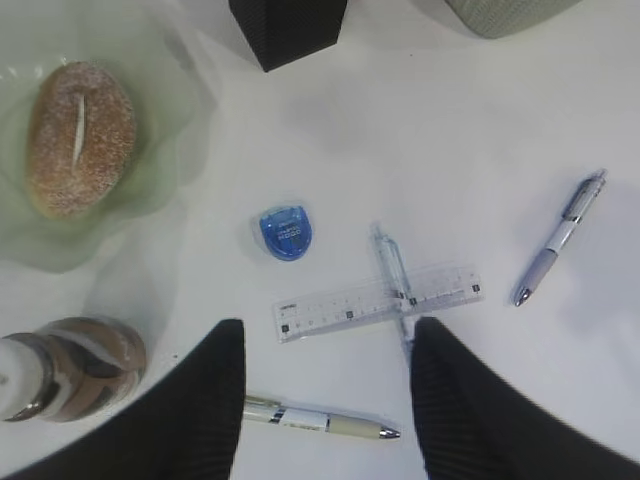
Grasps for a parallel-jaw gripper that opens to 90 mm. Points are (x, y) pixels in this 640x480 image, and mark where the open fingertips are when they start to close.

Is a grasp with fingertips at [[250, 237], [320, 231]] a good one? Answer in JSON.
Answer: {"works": true}

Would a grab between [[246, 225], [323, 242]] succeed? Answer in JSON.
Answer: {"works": true}

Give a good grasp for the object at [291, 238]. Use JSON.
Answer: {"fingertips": [[251, 247], [322, 226]]}

